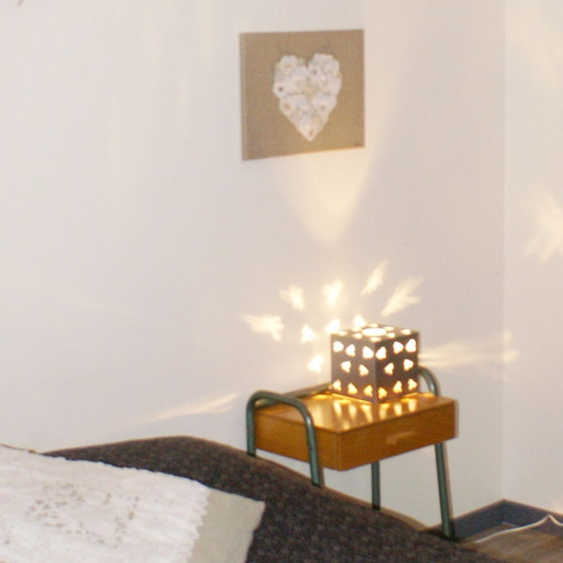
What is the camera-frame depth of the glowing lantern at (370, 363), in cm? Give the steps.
Edge pixels: (330, 364), (419, 365)
Real size parallel to the image plane ~ 22.0 cm
Apparent size = sqrt((419 - 330)**2 + (365 - 364)**2) = 89 px
Focal length ~ 1500 px
Depth = focal length * real size / apparent size = 1500 * 22.0 / 89 = 370.8 cm
